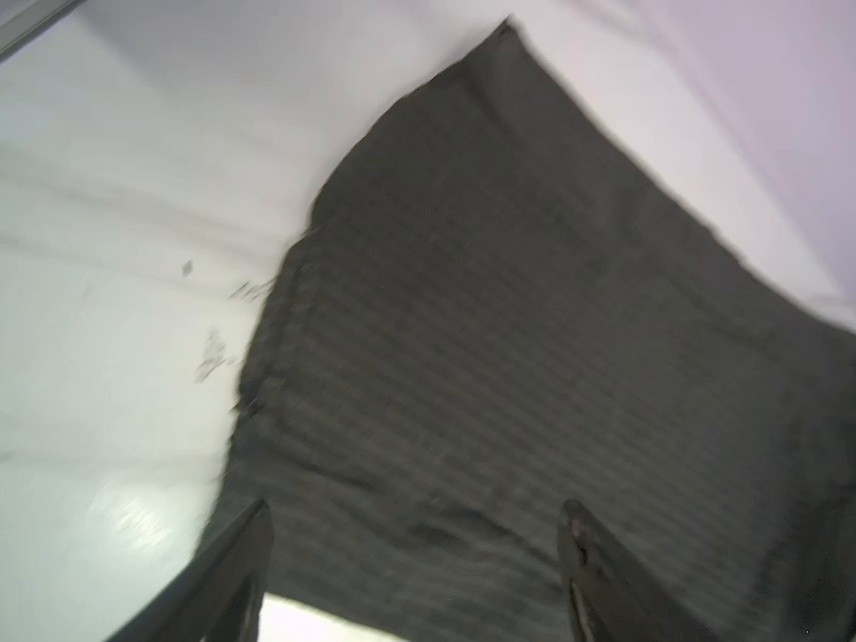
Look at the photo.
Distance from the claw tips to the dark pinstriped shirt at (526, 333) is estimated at 21.3 cm.
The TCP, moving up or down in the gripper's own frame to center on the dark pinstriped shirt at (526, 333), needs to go 5.1 cm down.
